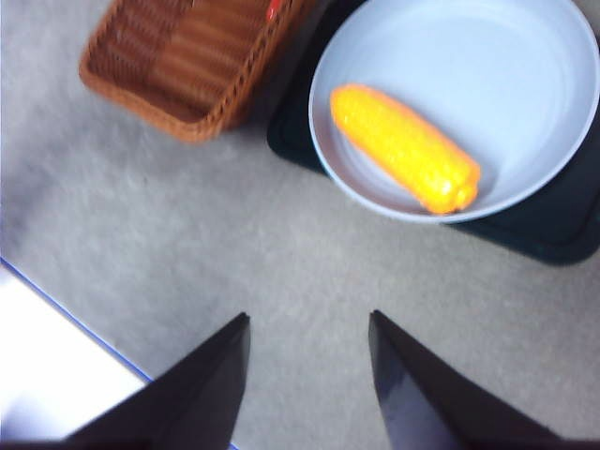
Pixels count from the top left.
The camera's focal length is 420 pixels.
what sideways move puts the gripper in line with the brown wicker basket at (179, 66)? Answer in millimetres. 130 millimetres to the left
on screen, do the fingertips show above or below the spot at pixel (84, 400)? above
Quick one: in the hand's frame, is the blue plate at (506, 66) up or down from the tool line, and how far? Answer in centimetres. 6.7 centimetres up
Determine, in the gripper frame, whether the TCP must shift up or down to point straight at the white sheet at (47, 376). down
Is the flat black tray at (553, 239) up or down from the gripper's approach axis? down
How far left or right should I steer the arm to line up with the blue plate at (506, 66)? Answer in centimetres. 14.7 centimetres to the right
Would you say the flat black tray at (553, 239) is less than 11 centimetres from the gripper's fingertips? no
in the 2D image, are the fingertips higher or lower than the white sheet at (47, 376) higher
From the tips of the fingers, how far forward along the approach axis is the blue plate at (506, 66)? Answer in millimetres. approx. 232 millimetres
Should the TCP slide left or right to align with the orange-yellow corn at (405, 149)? right
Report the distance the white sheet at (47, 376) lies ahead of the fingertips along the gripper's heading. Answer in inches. approx. 8.7 inches
